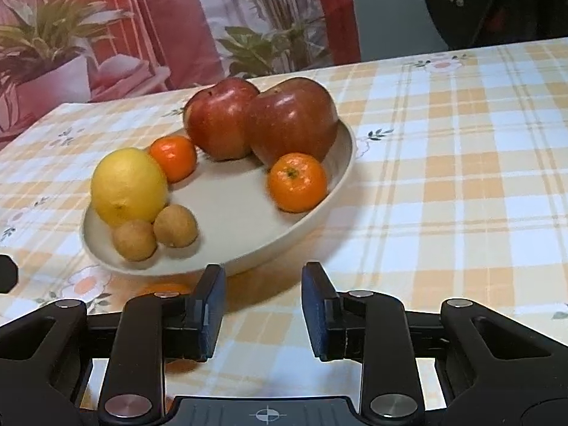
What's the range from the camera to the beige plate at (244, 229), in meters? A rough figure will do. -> 0.28 m
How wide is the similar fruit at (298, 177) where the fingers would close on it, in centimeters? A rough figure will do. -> 4 cm
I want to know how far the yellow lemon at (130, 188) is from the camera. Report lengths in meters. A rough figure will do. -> 0.28 m
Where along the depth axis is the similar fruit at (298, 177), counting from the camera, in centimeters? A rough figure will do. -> 26 cm
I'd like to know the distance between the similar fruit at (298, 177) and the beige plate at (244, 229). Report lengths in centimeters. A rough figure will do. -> 5 cm
